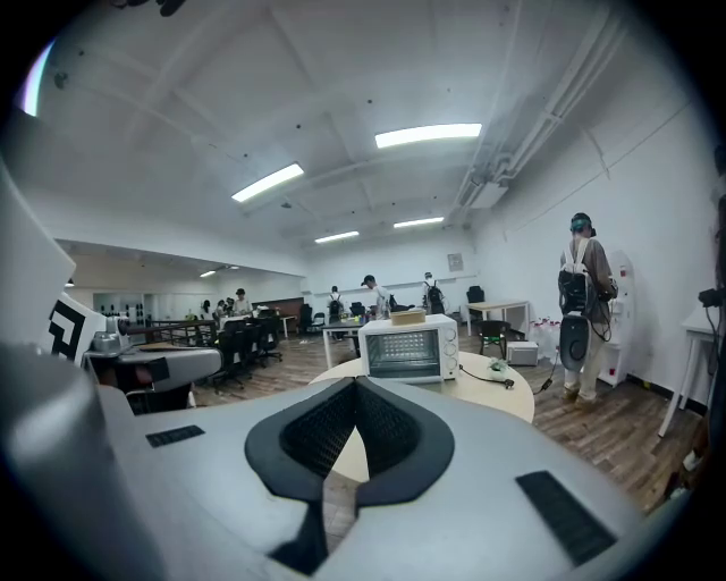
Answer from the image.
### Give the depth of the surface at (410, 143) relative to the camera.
212 cm

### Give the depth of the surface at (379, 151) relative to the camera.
233 cm

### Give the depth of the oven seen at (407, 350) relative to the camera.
93 cm

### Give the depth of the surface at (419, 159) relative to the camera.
239 cm

